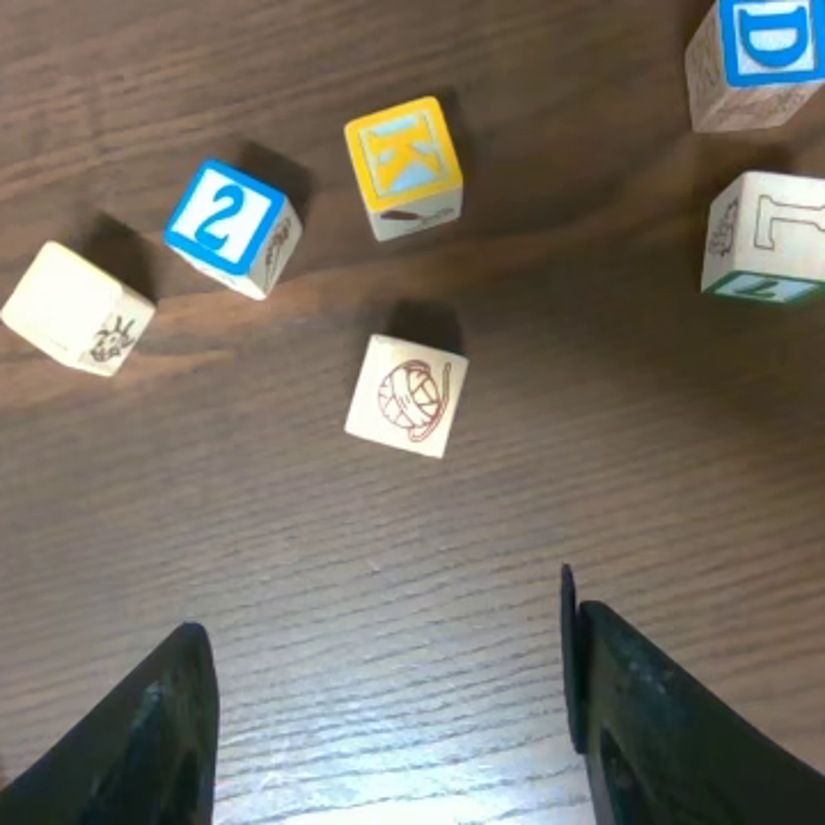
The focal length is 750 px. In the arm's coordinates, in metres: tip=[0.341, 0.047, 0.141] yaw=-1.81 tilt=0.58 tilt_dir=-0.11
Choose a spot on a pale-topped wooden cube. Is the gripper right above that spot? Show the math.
Pale-topped wooden cube: at (72, 310)
Going straight down, the gripper lands at: (412, 581)
Offset right in the image ≈ -0.104 m
Offset up in the image ≈ 0.083 m
Image right, in the arm's axes = (cos(yaw), sin(yaw)) = (cos(-1.81), sin(-1.81)) = (-0.237, -0.972)
Image up, in the arm's axes = (-sin(yaw), cos(yaw)) = (0.972, -0.237)
Move = offset right × image right + offset up × image up = -0.104 × (-0.237, -0.972) + 0.083 × (0.972, -0.237) = (0.105, 0.081) m
Goal = tip + move = (0.341, 0.047) + (0.105, 0.081) = (0.446, 0.128) m
Length of the move = √(0.105² + 0.081²) = 0.133 m
Lined up (within 0.02 m)? 0.133 ≥ 0.02, so no
